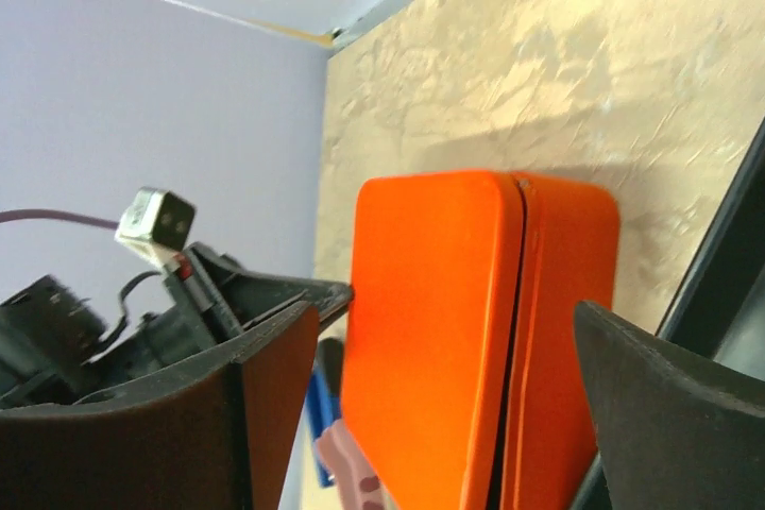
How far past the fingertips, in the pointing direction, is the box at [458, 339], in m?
Something like 0.023m.
